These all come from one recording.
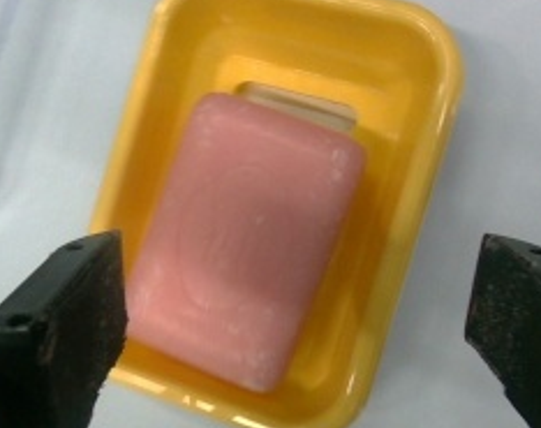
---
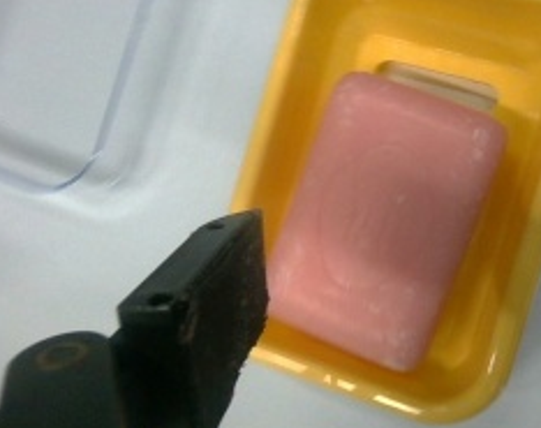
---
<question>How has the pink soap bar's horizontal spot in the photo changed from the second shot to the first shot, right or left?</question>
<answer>left</answer>
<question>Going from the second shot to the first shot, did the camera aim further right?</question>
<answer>yes</answer>
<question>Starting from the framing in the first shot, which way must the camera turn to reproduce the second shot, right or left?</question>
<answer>left</answer>
